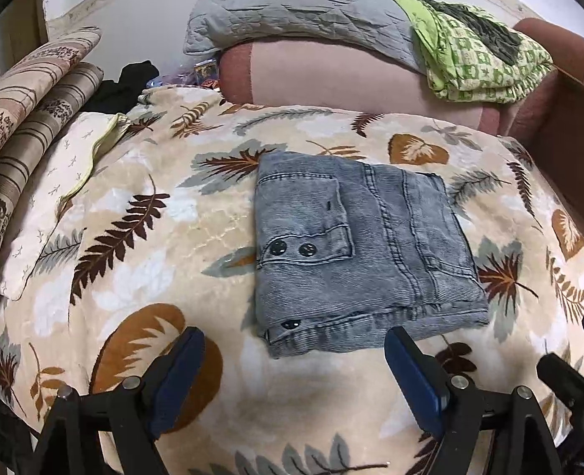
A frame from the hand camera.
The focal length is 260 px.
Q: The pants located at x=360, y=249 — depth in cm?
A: 20.2
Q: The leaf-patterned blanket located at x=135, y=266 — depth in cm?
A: 23.7
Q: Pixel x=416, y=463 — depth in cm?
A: 12.0
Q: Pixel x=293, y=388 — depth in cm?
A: 16.7
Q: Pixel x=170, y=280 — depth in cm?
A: 22.7
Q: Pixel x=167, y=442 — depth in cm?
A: 13.1
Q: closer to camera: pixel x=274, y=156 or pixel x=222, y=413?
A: pixel x=222, y=413
